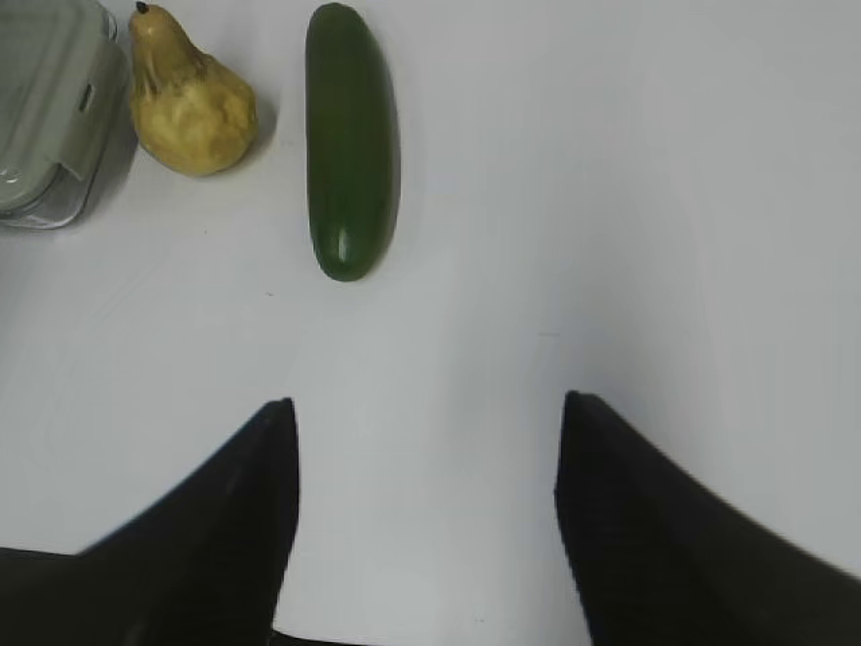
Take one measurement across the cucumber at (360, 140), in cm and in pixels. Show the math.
Actual size ≈ 5.4 cm
Opposite edges: (307, 142), (399, 140)
Size in the image = √((399 - 307)² + (142 - 140)²) = 92 px
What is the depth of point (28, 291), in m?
0.377
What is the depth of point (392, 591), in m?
0.306
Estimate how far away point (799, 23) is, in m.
0.395
